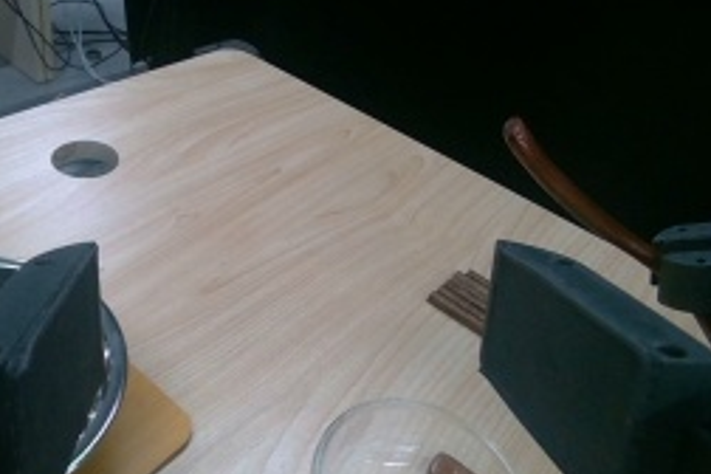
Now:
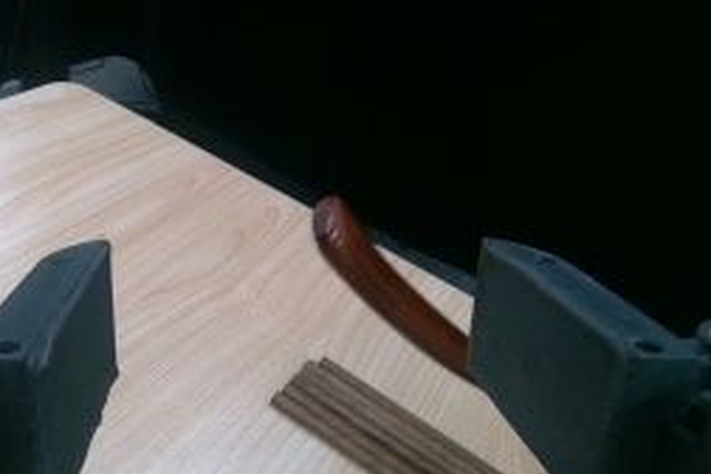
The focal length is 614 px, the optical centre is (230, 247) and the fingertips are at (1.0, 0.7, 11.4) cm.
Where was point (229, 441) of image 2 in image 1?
[396, 323]
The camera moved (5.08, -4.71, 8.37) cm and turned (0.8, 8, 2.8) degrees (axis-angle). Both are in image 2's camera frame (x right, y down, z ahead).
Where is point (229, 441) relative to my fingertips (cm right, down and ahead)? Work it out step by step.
In image 1: (396, 323)
Lens distortion: small
With the camera's turn undone = (396, 323) rotated by (-0.8, -8, -2.8) degrees = (311, 324)
Parallax in y = 324 - 441 = -117 px
Pixels from centre = 324 - 247 = 77 px
Depth = (focal length * move down - pixels from centre * move ahead) / parallax = (614 * (-4.71) - 77 * 8.37) / (-117) = (-2891.94 - 644.49) / (-117) = -3536.43 / (-117) = 30.2 cm
Right of the camera = (x - centre x) * depth / focal length = (229 - 230) * 30.2 / 614 = 0.0 cm
Down from the camera = (y - centre y) * depth / focal length = (441 - 247) * 30.2 / 614 = 9.5 cm
From the fingertips = (right, down, depth) - fingertips = (0.0, 9.5, 30.2) - (1.0, 0.7, 11.4) = (-1.0, 8.8, 18.8) cm
Between the fingers? no
